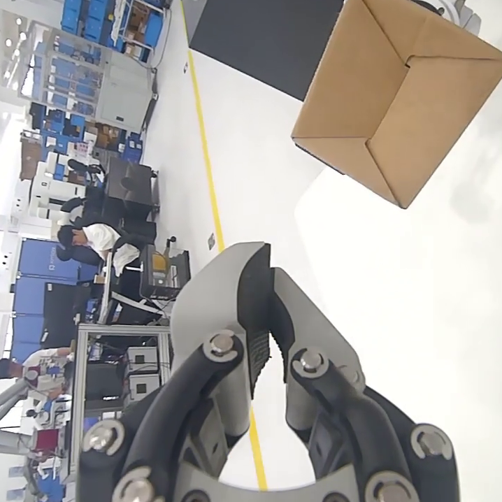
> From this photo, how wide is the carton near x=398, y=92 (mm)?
82
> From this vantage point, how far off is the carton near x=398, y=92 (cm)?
16.8
